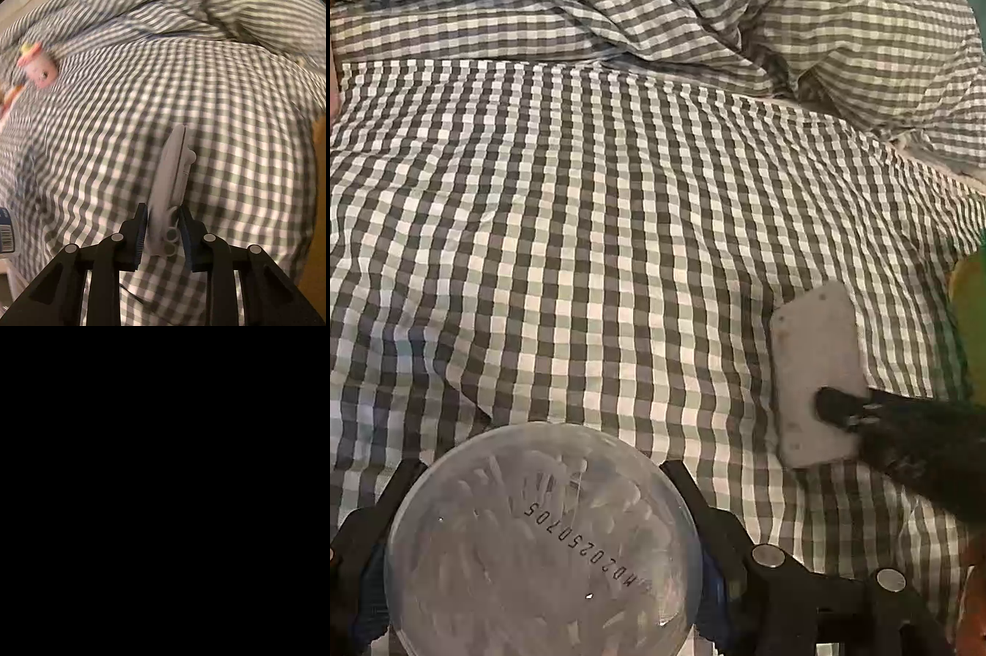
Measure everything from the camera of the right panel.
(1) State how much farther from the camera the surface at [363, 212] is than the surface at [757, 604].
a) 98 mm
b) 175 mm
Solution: b) 175 mm
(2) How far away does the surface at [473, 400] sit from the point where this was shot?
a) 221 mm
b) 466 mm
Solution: a) 221 mm
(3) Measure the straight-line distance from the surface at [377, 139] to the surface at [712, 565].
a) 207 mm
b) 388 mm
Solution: b) 388 mm
